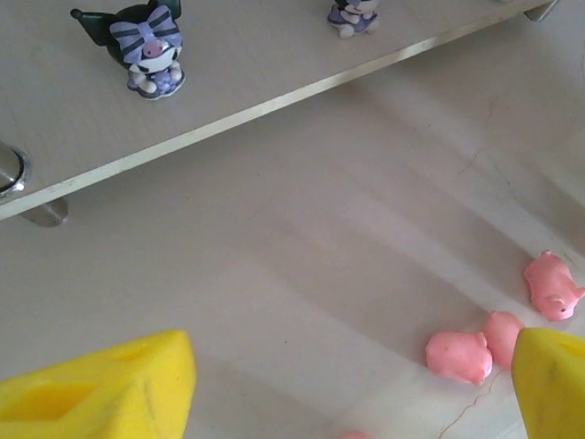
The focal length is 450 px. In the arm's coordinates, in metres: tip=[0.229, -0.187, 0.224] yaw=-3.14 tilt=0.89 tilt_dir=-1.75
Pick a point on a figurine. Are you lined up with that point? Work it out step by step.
Figurine: at (140, 36)
Where the gripper would land if lowered vertically: (281, 374)
Gap right in the picture: about -0.085 m
Gap up in the picture: about 0.148 m
Picture right, in the arm's axes = (cos(yaw), sin(yaw)) = (cos(-3.14), sin(-3.14)) = (-1.000, -0.002)
Picture up, in the arm's axes = (-sin(yaw), cos(yaw)) = (0.002, -1.000)
Move = gap right * picture right + gap up * picture up = -0.085 * (-1.000, -0.002) + 0.148 * (0.002, -1.000) = (0.085, -0.148) m
New position = tip + move = (0.229, -0.187) + (0.085, -0.148) = (0.314, -0.335) m
Distance to move = sqrt(0.085^2 + (-0.148)^2) = 0.171 m
Lined up (within 0.02 m)? 0.171 >= 0.02, so no
